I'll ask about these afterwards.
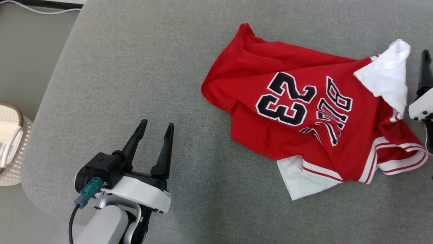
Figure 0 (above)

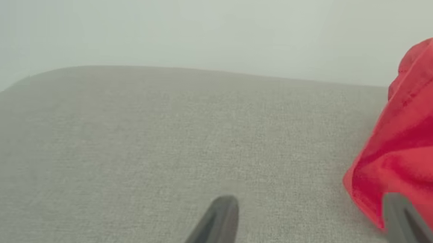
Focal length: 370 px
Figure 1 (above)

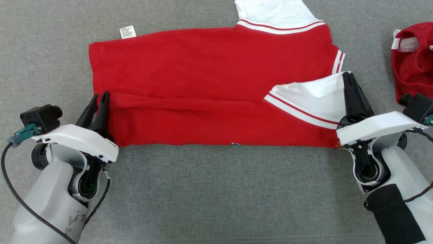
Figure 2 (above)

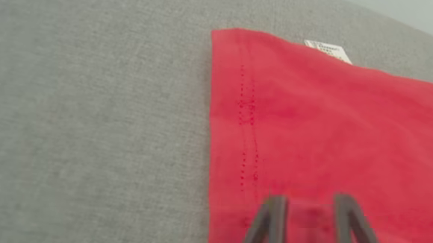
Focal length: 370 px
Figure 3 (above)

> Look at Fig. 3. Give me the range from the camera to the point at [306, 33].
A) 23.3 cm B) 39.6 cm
A
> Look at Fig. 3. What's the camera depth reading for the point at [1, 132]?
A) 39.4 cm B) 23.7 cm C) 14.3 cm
C
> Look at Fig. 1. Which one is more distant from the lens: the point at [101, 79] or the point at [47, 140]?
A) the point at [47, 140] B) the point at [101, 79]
B
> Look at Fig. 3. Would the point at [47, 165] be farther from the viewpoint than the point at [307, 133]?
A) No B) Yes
A
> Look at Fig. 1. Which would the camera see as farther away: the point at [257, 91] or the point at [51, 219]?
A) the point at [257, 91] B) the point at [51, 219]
A
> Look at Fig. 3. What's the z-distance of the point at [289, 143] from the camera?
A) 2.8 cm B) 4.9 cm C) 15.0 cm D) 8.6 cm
C
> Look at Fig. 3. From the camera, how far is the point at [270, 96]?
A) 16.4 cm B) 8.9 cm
A
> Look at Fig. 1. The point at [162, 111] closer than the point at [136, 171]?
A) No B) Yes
A
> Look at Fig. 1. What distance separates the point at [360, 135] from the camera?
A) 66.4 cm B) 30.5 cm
B
